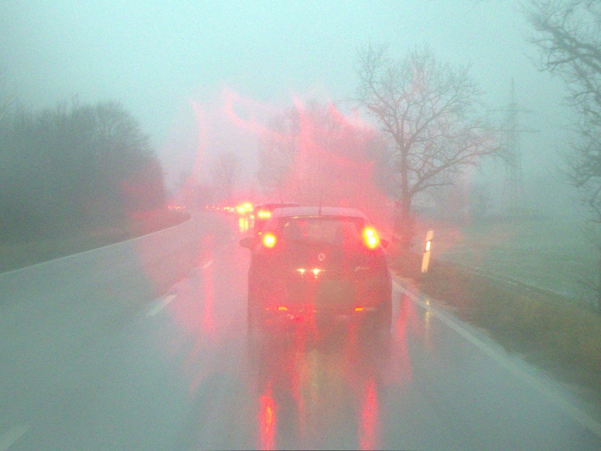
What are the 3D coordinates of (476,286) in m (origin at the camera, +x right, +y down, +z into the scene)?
(3.00, 1.04, 21.93)

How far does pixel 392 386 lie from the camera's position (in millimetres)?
13761

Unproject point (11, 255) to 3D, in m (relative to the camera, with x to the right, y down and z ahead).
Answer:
(-6.03, 0.62, 26.84)

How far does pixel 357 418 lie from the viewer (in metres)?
13.7

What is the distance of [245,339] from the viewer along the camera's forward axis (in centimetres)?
1363

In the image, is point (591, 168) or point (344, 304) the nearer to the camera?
point (344, 304)

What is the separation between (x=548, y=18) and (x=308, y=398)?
15.8 m

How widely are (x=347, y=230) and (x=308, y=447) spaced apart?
2350mm

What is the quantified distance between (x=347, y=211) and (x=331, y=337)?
4.43 feet

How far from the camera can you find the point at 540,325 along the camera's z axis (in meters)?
15.7

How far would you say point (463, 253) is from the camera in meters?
26.7

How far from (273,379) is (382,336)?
126 centimetres

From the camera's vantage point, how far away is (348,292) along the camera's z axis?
13.8 meters

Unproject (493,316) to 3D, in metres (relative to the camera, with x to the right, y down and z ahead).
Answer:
(2.40, 1.12, 16.01)

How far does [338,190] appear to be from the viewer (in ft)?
45.1

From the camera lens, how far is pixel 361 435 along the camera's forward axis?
13.7 metres

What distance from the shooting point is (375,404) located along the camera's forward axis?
13.7m

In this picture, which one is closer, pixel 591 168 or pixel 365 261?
pixel 365 261

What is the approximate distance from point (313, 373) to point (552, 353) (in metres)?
2.61

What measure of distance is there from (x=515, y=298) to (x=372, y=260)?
546 cm

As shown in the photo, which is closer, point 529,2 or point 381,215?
point 381,215
